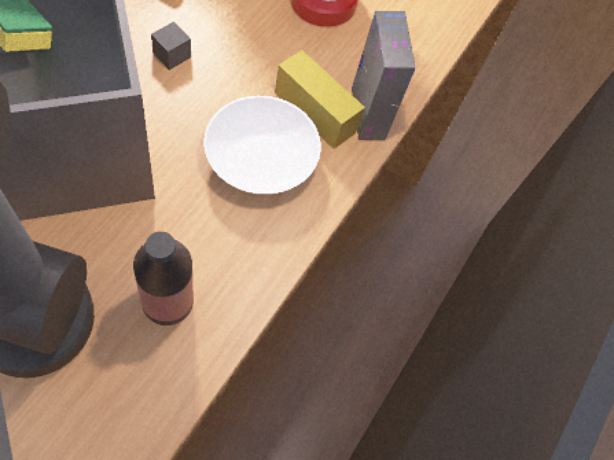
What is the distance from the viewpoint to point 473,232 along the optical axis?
1.923 m

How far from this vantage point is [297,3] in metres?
1.034

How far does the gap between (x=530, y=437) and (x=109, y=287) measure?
518mm

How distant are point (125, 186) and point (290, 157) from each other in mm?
229

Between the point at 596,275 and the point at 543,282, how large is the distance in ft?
0.614

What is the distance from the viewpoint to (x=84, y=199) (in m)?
0.837

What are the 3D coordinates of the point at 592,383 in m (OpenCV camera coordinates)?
(0.184, 0.099, 0.460)

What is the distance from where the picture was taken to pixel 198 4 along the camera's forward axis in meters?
1.040

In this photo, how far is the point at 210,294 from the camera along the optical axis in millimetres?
833

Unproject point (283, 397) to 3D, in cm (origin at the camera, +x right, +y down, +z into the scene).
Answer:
(-5.7, 40.1, 164.7)

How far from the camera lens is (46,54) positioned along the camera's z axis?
3.141 ft

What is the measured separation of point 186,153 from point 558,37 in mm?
1774

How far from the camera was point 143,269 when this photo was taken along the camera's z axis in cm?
70.2

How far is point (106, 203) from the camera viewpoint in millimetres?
860
